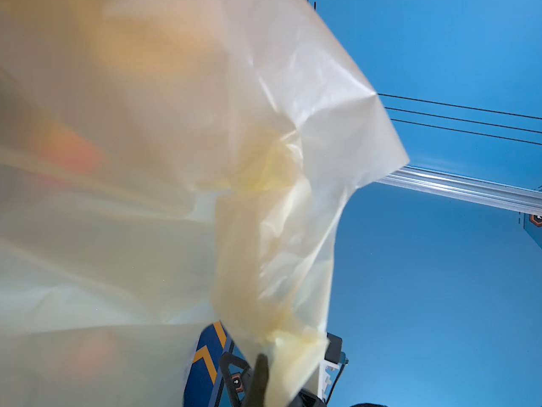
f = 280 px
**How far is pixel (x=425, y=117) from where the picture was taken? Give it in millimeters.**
The camera is 603 millimeters from pixel (x=425, y=117).

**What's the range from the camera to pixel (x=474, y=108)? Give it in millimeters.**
Roughly 547 millimeters.

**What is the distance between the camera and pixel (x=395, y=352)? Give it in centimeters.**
69.7 centimeters, roughly.

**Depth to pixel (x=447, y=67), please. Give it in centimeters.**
The depth is 48.2 centimeters.

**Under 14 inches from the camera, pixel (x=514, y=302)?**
no

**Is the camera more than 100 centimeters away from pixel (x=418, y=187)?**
no

